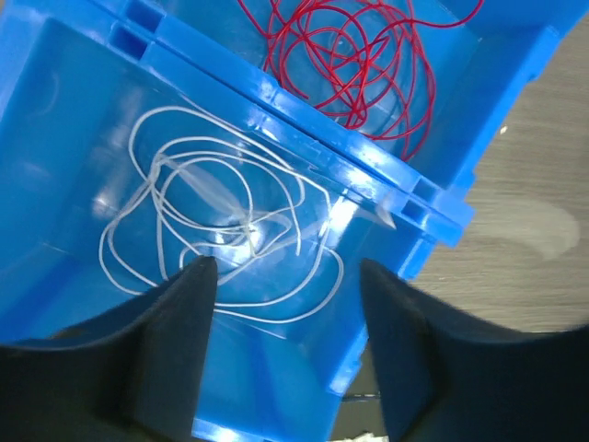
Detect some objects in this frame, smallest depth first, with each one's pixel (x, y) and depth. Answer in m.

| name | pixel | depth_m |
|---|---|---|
| blue plastic bin | [75, 79] | 0.160 |
| red wire | [377, 53] | 0.249 |
| blue plastic bin | [480, 66] | 0.255 |
| white cable | [265, 233] | 0.267 |

